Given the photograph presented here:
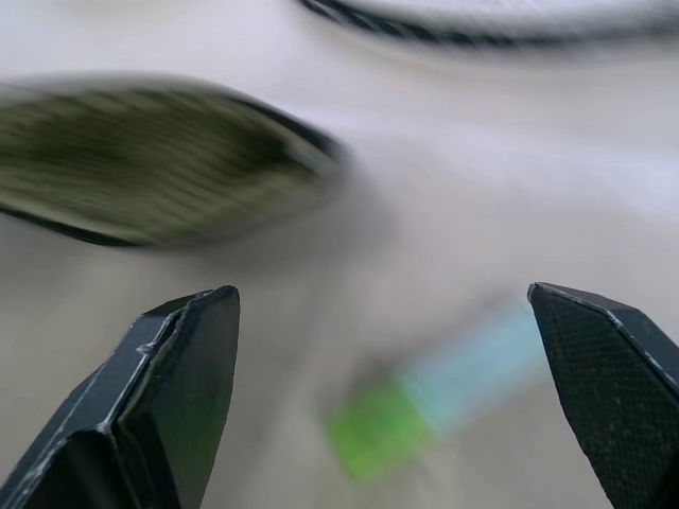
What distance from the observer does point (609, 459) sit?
0.234 ft

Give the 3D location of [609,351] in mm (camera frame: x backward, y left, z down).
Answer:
(-71, -47, 16)

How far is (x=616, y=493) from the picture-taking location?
0.069m

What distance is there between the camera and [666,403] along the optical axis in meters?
0.058

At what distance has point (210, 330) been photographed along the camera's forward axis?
0.080m

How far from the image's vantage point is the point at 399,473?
0.364 feet

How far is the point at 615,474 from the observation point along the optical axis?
70 mm

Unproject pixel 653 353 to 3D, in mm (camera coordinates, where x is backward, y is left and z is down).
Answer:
(-63, -49, 15)

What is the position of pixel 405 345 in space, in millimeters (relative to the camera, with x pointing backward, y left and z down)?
(-129, -22, 28)

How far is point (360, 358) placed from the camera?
128mm

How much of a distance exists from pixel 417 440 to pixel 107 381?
85mm

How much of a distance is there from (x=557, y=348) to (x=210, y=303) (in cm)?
7.4

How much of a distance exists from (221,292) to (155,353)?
0.029 m

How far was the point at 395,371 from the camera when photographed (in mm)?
125

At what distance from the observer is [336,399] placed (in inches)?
4.81
